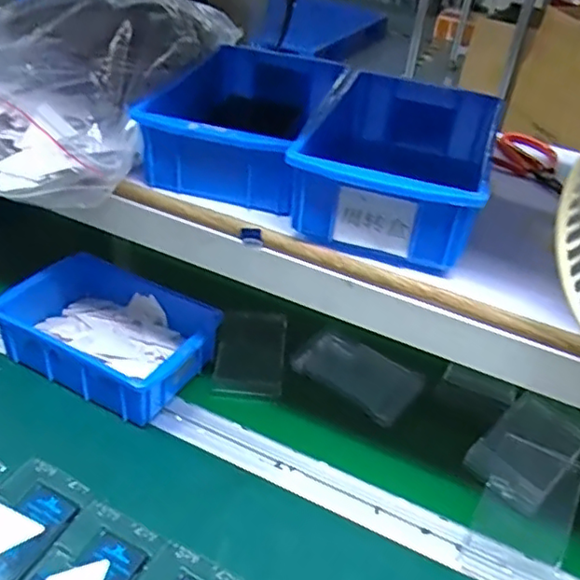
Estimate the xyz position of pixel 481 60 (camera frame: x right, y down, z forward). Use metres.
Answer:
(0.805, -0.966, 2.609)

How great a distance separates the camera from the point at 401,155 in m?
0.570

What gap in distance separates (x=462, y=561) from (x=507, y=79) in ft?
7.875

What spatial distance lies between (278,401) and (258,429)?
1.39 inches

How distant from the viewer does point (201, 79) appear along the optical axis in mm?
551

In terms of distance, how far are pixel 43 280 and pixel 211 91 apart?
0.265 m

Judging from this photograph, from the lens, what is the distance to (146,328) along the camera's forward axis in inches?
25.97

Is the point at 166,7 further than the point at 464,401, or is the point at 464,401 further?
the point at 464,401

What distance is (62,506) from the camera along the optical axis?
517mm

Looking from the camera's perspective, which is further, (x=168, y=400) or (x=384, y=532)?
(x=168, y=400)

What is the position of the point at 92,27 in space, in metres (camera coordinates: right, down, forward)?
(-0.157, -0.209, 0.495)

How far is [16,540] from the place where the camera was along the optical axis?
1.614ft

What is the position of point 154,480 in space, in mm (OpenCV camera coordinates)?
(-122, 172, 560)

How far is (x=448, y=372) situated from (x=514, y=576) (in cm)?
21.8

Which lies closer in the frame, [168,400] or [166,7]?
[166,7]

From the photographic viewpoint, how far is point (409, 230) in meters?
0.414

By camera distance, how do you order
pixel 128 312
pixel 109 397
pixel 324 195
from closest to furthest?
pixel 324 195
pixel 109 397
pixel 128 312

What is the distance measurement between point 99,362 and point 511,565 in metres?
0.400

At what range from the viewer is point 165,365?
0.575 metres

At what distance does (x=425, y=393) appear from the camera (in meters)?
0.639

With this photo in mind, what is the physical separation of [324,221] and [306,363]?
0.262 metres

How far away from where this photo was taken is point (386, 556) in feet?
1.669

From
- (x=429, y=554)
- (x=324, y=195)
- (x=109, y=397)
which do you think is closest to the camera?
(x=324, y=195)
